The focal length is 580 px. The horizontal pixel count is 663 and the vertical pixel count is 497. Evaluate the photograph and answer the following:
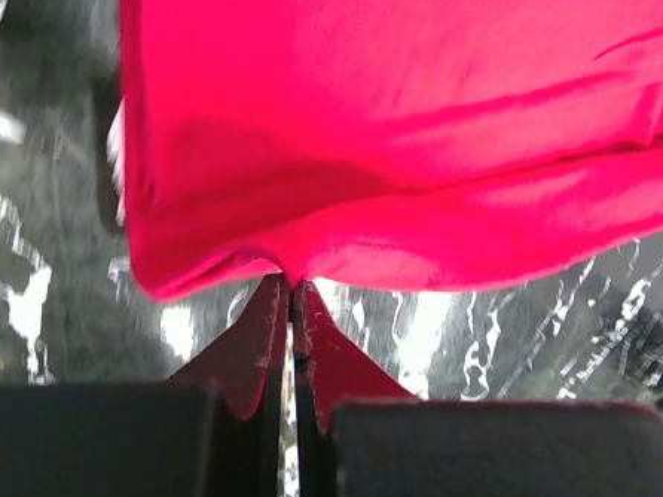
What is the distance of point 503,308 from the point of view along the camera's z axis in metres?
0.374

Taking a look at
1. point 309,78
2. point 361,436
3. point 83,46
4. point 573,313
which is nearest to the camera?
point 361,436

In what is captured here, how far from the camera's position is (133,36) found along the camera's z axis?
0.549 feet

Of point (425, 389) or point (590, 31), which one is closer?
point (590, 31)

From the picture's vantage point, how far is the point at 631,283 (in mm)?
449

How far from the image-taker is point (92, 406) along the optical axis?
3.3 cm

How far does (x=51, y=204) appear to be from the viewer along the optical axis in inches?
7.26

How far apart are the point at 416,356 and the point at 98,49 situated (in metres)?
0.255

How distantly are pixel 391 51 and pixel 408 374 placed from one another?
209 mm

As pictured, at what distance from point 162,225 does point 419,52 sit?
0.119m

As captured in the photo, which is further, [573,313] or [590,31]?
[573,313]

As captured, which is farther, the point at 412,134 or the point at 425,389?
the point at 425,389

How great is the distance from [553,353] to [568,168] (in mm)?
205

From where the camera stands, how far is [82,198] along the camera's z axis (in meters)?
0.189

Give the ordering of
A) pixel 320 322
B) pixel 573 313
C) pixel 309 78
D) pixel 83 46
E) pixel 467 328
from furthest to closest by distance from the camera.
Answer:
pixel 573 313, pixel 467 328, pixel 309 78, pixel 83 46, pixel 320 322

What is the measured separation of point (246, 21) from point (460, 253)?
0.147 m

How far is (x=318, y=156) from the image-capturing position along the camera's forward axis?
9.00 inches

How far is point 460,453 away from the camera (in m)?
0.033

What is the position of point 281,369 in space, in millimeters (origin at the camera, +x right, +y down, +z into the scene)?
(-7, 18, 87)

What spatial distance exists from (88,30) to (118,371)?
141 mm

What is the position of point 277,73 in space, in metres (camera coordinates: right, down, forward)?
(-0.019, -0.061, 0.200)

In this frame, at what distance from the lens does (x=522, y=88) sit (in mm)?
261

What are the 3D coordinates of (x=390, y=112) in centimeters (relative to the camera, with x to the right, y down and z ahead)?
(2.4, -5.5, 23.3)
